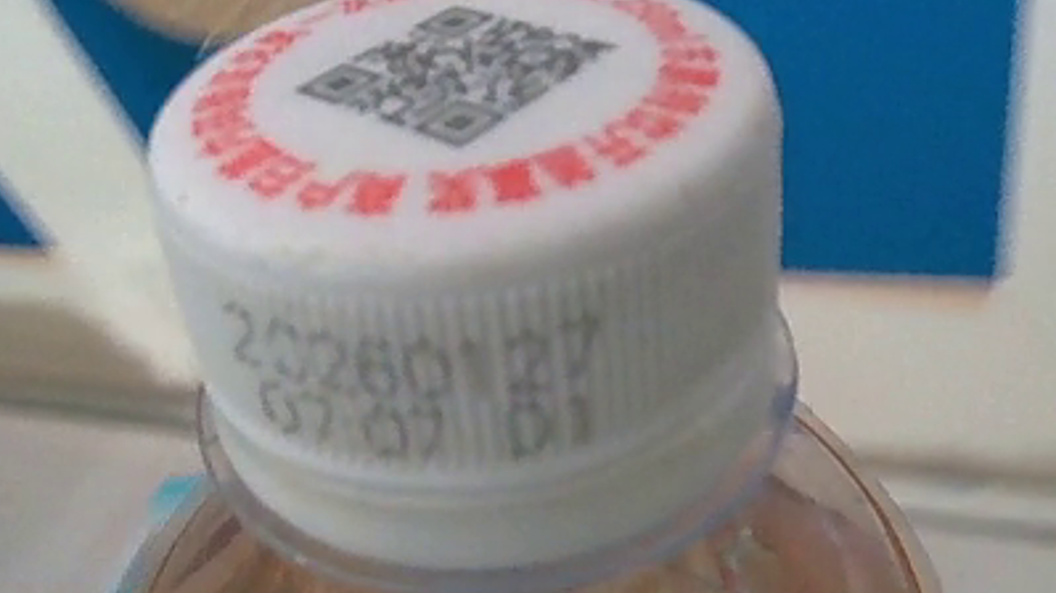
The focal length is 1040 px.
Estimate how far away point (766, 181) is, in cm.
6.2
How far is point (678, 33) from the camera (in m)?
0.070
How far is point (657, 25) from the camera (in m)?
0.071
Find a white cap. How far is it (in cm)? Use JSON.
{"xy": [469, 207], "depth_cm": 5.5}
